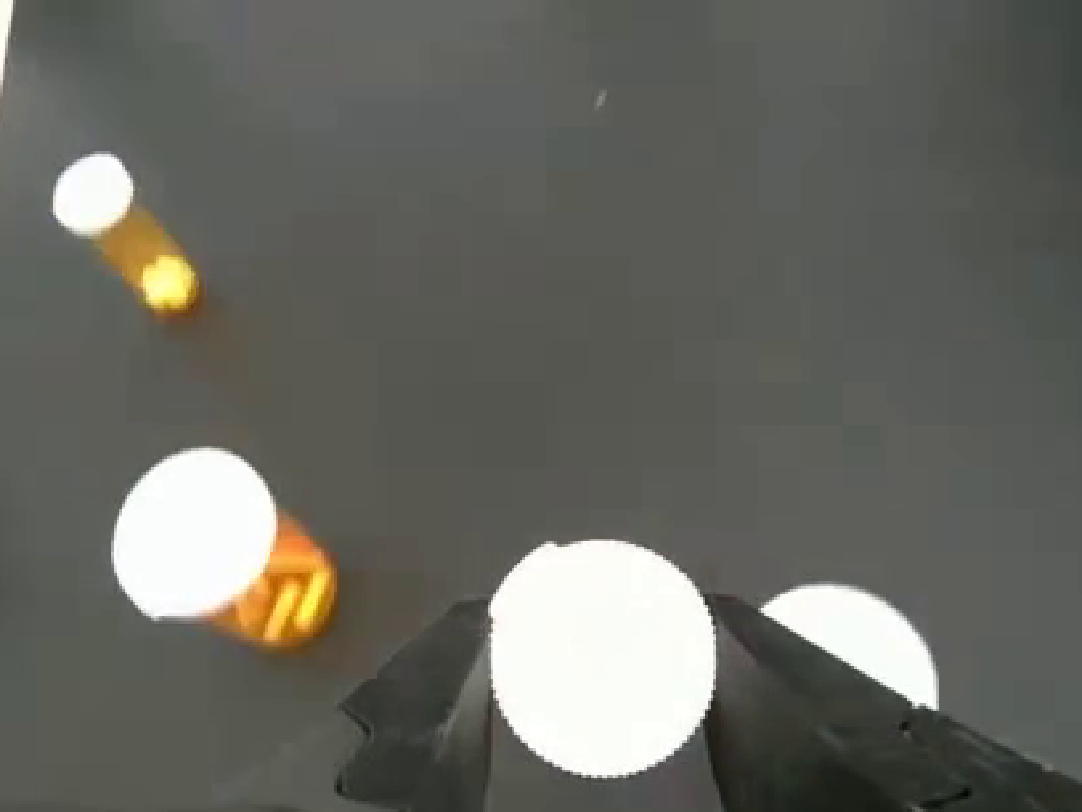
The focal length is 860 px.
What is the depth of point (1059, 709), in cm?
24.3
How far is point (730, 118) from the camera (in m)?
0.342
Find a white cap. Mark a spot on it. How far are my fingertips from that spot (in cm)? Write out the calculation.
Where the fingertips would meet: pixel (591, 627), depth ≈ 10.9 cm
White cap: pixel (600, 614), depth ≈ 9.8 cm
Ahead = object depth - fingertip depth = 9.8 - 10.9 = -1.1 cm
Right of the fingertips ≈ 0.0 cm
Down from the fingertips ≈ -0.3 cm
Distance = √(ahead² + right² + down²) = √((-1.1)² + 0.0² + (-0.3)²) = 1.1 cm
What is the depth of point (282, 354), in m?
0.333
